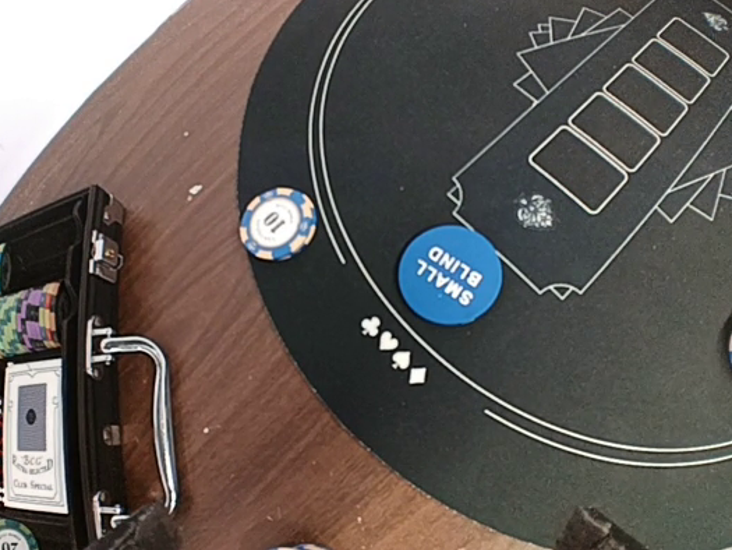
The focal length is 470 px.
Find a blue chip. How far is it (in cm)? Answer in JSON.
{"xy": [451, 267], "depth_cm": 21.8}
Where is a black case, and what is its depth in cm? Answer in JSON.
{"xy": [88, 243], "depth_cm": 23.8}
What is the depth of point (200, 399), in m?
0.234
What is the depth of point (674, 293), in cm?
19.3
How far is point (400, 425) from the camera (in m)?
0.207
